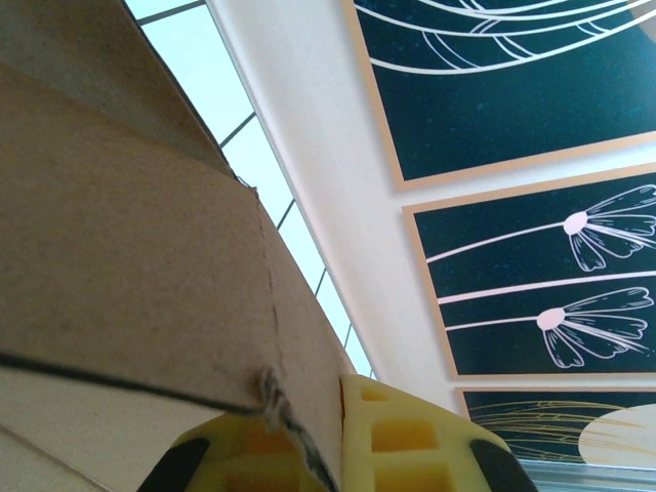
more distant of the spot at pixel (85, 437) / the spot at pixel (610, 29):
The spot at pixel (610, 29)
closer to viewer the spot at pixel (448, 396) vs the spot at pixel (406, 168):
The spot at pixel (406, 168)
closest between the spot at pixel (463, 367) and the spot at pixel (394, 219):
The spot at pixel (394, 219)
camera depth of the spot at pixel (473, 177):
42.7 centimetres
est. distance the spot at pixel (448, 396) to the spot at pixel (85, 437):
58.6 centimetres
